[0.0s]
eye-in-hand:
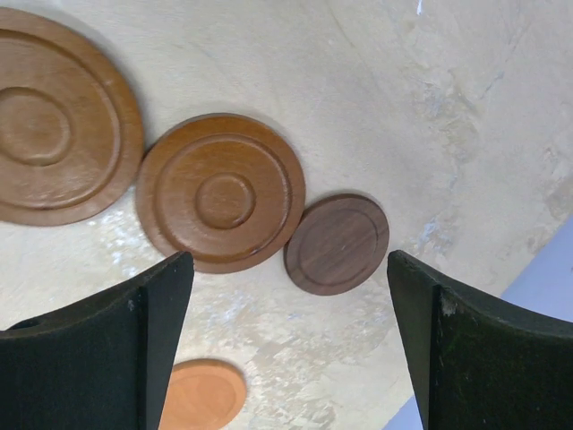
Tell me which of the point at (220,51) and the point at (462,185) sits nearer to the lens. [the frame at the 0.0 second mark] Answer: point at (220,51)
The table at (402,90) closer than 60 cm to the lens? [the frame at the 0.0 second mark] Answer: yep
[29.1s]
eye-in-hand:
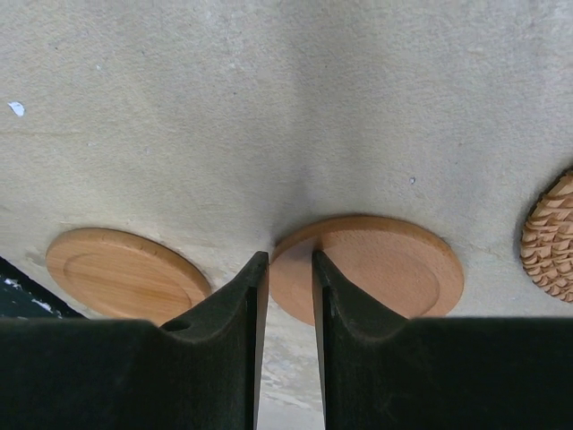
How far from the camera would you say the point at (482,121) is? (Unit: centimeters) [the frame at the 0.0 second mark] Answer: 27.9
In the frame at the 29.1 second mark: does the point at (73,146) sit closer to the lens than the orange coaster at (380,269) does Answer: yep
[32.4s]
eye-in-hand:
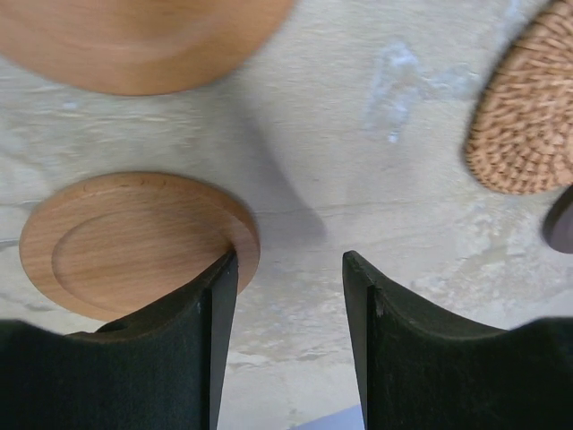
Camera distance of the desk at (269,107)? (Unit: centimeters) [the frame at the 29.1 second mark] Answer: 10.8
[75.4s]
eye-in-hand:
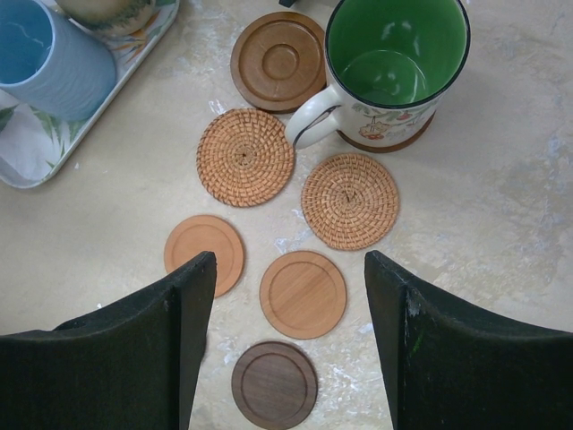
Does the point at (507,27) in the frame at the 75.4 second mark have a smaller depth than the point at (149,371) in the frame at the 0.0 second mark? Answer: nope
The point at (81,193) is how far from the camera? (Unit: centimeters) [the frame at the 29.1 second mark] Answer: 14.9
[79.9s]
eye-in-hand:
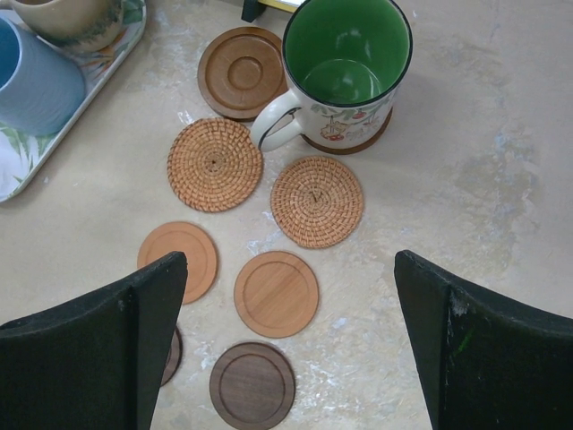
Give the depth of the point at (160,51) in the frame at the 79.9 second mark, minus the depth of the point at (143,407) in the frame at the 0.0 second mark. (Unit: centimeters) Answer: 31.5
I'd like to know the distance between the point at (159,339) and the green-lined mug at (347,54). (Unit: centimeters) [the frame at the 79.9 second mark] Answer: 32.9
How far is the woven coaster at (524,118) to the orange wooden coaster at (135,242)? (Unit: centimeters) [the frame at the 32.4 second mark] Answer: 15.2
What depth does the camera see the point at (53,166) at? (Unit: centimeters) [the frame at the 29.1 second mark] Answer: 13.9
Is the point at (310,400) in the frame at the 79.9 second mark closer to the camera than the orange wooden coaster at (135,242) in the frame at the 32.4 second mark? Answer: nope
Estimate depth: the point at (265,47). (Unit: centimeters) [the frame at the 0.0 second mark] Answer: 20.7
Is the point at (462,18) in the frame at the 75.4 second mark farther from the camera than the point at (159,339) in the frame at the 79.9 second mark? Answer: yep
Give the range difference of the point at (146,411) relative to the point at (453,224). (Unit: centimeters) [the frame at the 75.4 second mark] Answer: -27.0
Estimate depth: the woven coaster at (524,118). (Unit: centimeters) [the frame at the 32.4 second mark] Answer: 12.8
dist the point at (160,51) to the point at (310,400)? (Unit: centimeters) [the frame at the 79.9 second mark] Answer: 43.0
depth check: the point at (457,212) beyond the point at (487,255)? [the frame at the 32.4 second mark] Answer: nope
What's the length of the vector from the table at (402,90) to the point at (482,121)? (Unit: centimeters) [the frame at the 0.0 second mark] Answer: 8.3
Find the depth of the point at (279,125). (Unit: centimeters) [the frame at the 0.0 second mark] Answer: 22.9
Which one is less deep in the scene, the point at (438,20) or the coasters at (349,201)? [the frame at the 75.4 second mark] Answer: point at (438,20)
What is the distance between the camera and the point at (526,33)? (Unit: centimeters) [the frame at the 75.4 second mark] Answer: 35.1
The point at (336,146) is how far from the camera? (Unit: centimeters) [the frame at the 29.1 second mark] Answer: 11.5
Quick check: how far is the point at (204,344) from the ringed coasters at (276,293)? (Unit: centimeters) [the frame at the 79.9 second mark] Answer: 9.6
